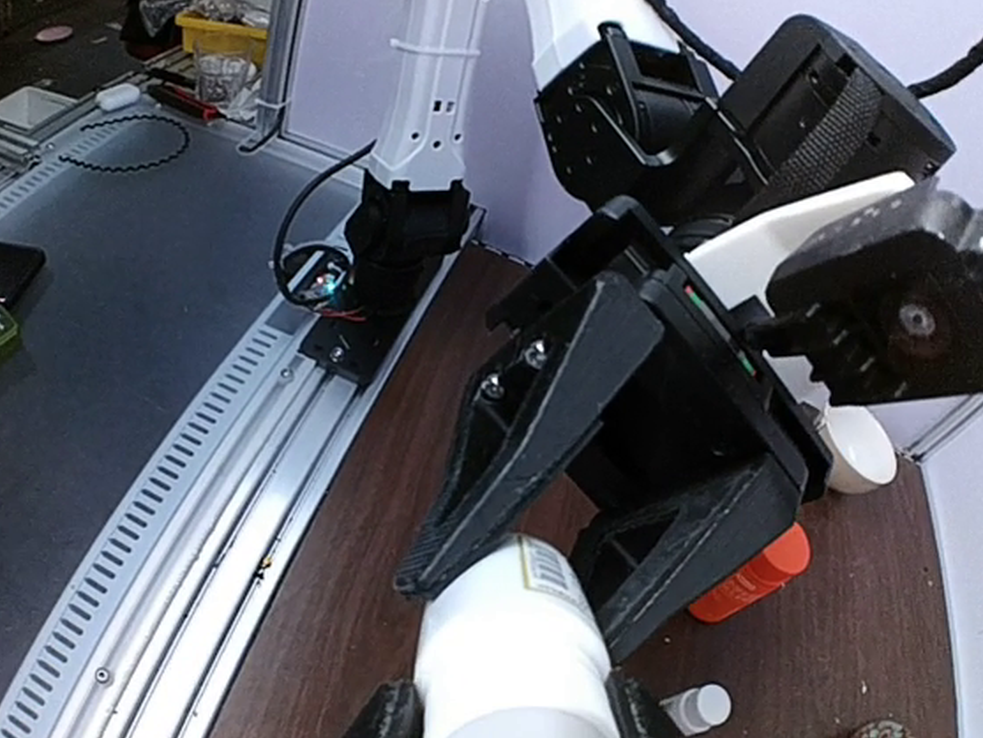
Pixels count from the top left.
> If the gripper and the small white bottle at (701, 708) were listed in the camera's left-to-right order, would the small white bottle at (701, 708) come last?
Yes.
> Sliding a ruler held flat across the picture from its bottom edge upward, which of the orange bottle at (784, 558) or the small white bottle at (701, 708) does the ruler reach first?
The small white bottle.
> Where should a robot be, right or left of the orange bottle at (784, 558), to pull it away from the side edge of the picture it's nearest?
Left.
